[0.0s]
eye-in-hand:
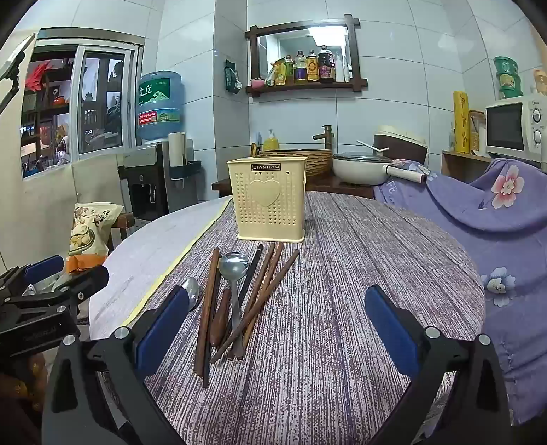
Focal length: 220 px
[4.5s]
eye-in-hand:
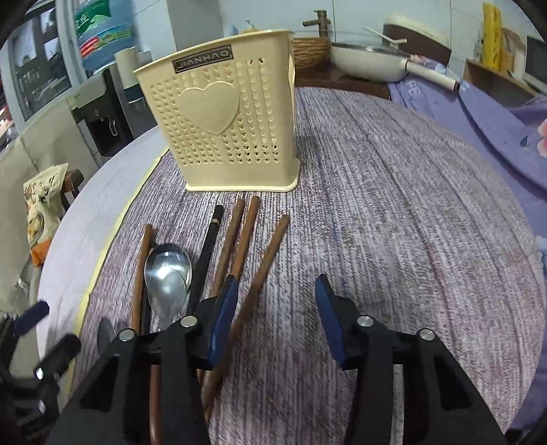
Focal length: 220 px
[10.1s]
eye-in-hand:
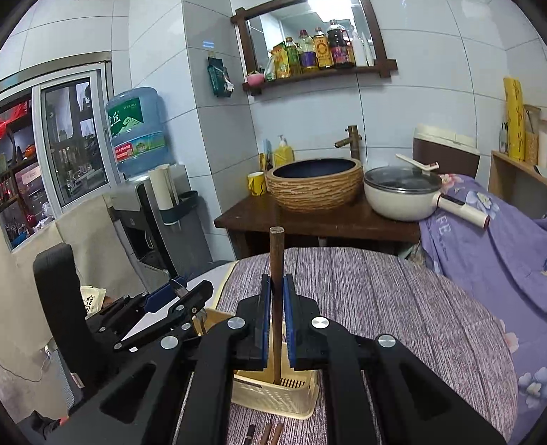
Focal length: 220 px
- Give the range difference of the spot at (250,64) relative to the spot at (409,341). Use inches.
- I'd say 26.4 inches.
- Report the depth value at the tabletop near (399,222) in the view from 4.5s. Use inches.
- The tabletop near (399,222) in the view from 4.5s sits about 7.0 inches away.
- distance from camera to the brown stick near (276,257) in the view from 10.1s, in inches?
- I'd say 4.6 inches.
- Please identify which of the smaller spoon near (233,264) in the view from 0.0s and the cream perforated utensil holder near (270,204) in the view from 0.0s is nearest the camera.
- Going with the smaller spoon.
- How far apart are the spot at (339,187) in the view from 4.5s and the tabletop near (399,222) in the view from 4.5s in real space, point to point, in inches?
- It's about 2.9 inches.
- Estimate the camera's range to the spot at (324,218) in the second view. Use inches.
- Close to 7.6 inches.
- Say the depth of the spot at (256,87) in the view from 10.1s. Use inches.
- Its depth is about 37.1 inches.
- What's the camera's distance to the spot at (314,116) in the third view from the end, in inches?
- It's about 48.1 inches away.
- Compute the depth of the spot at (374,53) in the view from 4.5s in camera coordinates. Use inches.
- Looks like 17.4 inches.
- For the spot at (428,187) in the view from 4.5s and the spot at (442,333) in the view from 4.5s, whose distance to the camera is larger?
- The more distant is the spot at (428,187) in the view from 4.5s.
